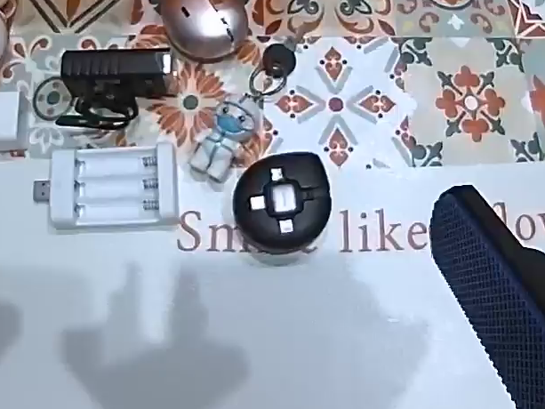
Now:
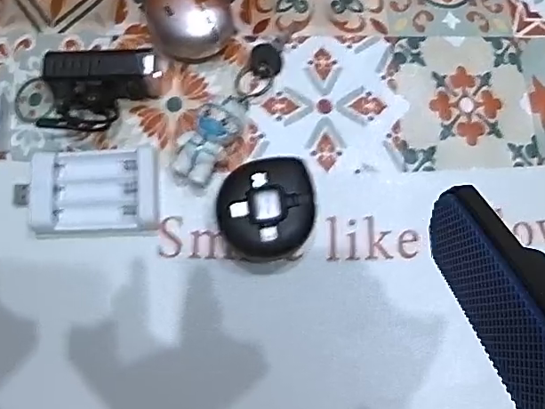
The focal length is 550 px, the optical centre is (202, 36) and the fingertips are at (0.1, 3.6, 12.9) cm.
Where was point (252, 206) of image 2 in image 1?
[269, 200]
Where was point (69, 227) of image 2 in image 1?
[91, 222]
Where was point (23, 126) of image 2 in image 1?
[42, 124]
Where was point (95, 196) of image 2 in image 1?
[116, 192]
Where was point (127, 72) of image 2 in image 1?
[146, 71]
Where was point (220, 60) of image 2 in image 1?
[235, 60]
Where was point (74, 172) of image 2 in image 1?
[94, 168]
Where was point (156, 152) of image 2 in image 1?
[175, 149]
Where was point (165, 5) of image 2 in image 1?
[182, 6]
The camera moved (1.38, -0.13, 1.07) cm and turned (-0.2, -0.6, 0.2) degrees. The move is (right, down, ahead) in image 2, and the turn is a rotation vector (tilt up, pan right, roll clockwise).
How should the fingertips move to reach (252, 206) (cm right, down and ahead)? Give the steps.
In image 1: (269, 200)
Lens distortion: too large to triangulate
Depth by eye ≈ 27.3 cm
Right of the camera ≈ 2.5 cm
Down from the camera ≈ 8.8 cm
From the fingertips = (right, down, depth) - fingertips = (2.5, 8.8, 27.3) - (0.1, 3.6, 12.9) = (2.4, 5.2, 14.4) cm
Would the fingertips close on that exact spot? no
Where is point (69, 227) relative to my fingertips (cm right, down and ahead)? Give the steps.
In image 1: (91, 222)
Lens distortion: significant, but it mostly cancels in the depth
Corrected for the turn = (91, 222) rotated by (0.2, 0.6, -0.2) degrees = (98, 220)
Disparity in x = 98 - 69 = 29 px
Pixels from centre = 98 - 202 = -104 px
Depth = (focal length * move right - pixels from centre * move ahead) / disparity = (550 * 1.38 - (-104) * 1.07) / 29 = (759 - (-111.28)) / 29 = 870.28 / 29 = 30.0 cm
Right of the camera ≈ -7.7 cm
Down from the camera ≈ 11.1 cm
From the fingertips = (right, down, depth) - fingertips = (-7.7, 11.1, 30.0) - (0.1, 3.6, 12.9) = (-7.8, 7.5, 17.1) cm
Would the fingertips close on that exact spot? no
